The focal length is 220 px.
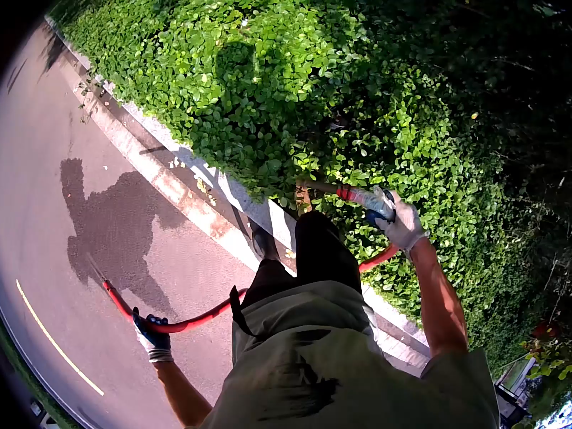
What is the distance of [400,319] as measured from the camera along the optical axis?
4.140 feet

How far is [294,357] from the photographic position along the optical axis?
269mm

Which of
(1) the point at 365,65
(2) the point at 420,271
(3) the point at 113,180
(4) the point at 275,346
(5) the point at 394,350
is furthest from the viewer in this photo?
(5) the point at 394,350

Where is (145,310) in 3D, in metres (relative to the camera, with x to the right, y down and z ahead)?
(-1.011, 0.655, 1.215)

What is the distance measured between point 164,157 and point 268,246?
0.85 meters

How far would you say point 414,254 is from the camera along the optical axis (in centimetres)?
36.9

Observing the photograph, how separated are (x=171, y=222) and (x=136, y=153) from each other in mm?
524

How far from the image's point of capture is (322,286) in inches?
19.32

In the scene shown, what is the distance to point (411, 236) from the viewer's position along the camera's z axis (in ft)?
1.21

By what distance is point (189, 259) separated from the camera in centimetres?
124.2

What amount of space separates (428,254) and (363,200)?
0.556ft

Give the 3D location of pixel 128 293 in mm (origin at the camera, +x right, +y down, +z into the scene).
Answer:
(-1147, 541, 1196)

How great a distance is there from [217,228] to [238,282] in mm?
352

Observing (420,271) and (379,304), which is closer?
(420,271)

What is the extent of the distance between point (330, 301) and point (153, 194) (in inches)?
48.23

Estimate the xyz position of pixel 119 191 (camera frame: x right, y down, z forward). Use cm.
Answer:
(-111.9, -16.1, 115.4)

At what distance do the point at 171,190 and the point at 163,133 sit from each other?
347 millimetres

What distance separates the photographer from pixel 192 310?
4.116 feet

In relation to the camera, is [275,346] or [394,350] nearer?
[275,346]

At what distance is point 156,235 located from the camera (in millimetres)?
1211

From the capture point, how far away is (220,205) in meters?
1.24

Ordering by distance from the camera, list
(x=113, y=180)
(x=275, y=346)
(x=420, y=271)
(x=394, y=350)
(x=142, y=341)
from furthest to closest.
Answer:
(x=394, y=350) → (x=113, y=180) → (x=142, y=341) → (x=420, y=271) → (x=275, y=346)

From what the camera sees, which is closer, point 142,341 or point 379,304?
point 142,341
